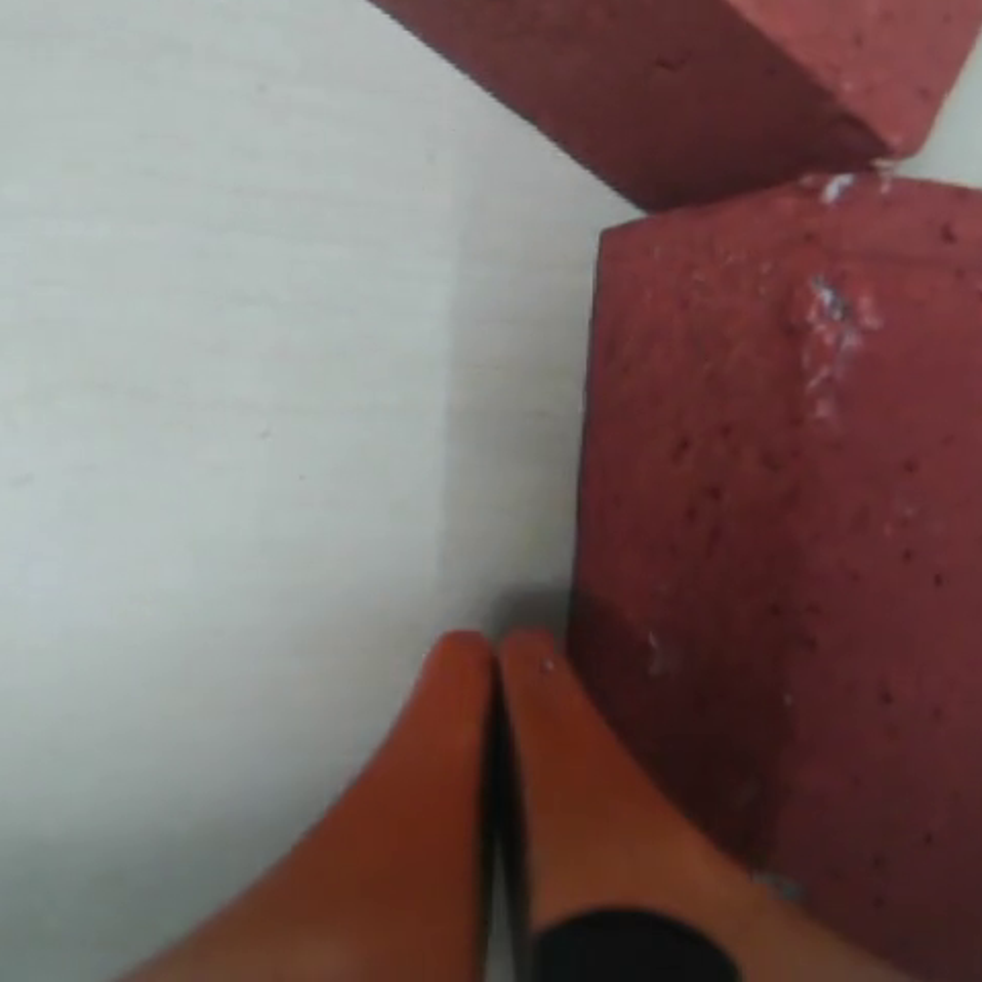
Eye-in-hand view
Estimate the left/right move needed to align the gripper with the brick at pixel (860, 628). Right by 34 mm
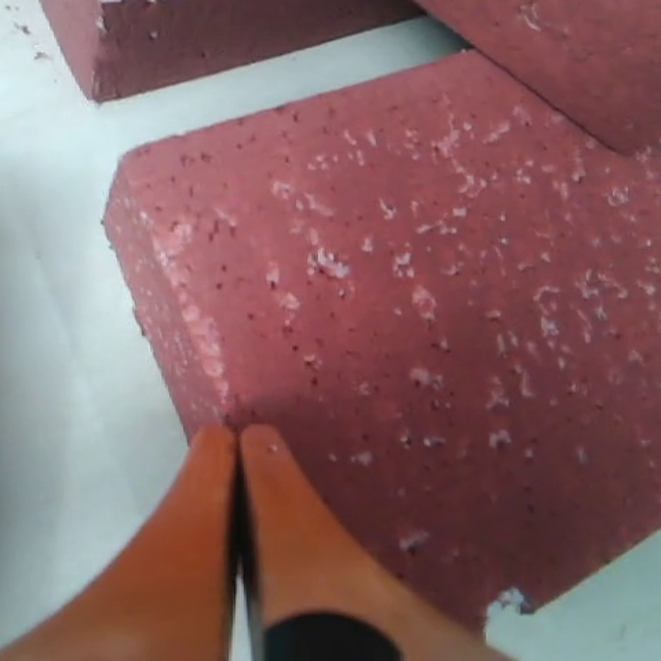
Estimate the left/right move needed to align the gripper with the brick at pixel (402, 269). Right by 35 mm
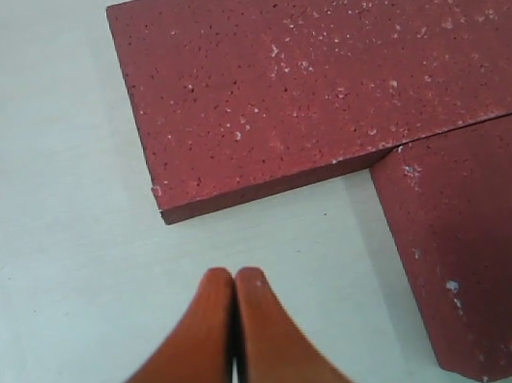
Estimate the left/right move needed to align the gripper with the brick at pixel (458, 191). Right by 113 mm
